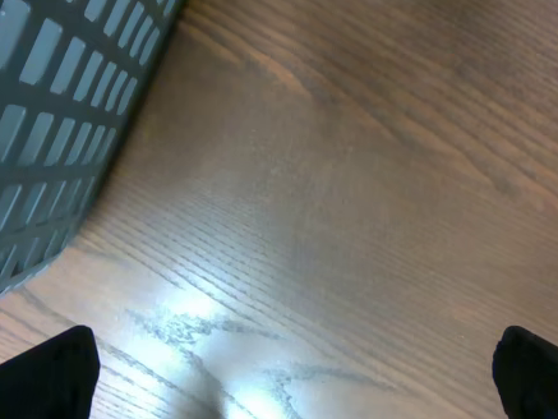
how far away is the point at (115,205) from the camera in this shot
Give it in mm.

339

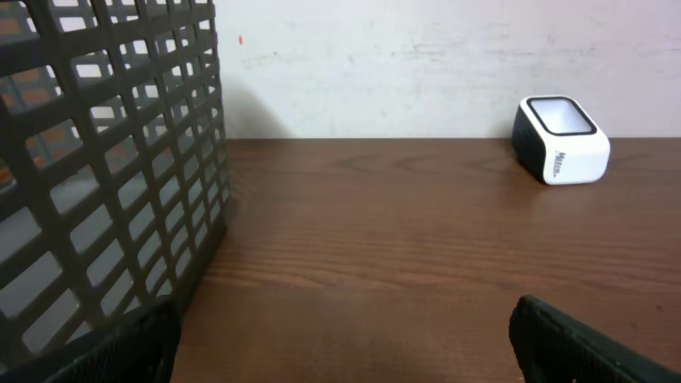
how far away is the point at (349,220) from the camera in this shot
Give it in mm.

411

